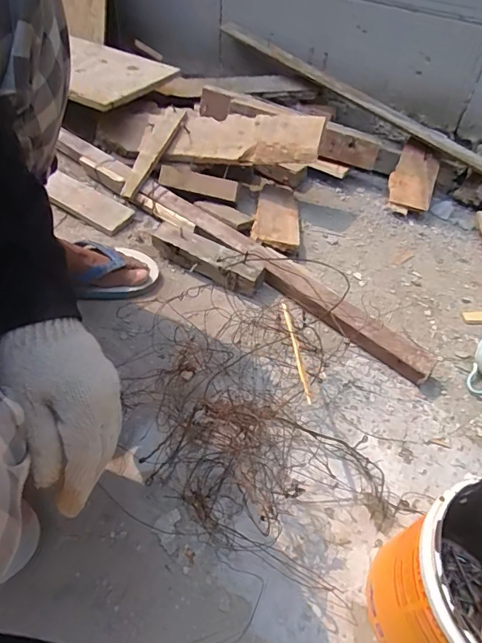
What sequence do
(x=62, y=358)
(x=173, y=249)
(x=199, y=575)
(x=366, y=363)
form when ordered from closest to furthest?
(x=62, y=358) → (x=199, y=575) → (x=366, y=363) → (x=173, y=249)

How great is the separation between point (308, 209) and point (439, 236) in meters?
0.266

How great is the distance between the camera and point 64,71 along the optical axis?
18.27 inches

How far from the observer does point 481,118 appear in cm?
92.8

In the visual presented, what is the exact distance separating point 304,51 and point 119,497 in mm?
1059

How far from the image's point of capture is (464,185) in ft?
3.080

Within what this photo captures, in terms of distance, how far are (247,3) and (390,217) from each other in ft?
2.159

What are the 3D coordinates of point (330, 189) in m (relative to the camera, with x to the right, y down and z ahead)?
(0.200, -0.295, 0.982)

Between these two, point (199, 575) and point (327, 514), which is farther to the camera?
point (327, 514)

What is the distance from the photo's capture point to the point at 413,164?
93.8 centimetres

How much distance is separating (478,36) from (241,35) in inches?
20.99

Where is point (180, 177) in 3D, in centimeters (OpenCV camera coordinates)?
(-11.6, -27.8, 84.8)

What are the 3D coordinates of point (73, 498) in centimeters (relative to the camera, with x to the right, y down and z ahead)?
(-11.7, 12.4, 30.7)

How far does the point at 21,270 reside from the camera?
0.312m

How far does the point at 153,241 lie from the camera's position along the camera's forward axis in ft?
2.471

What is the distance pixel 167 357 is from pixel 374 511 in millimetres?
332

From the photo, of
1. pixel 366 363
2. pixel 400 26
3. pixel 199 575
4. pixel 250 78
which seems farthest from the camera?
pixel 250 78

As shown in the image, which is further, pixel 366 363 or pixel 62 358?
pixel 366 363

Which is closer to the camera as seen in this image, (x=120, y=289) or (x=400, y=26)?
(x=120, y=289)

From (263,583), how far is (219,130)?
0.783m

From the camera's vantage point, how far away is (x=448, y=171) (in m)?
0.959

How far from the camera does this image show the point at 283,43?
1.082m

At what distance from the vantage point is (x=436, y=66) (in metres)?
0.922
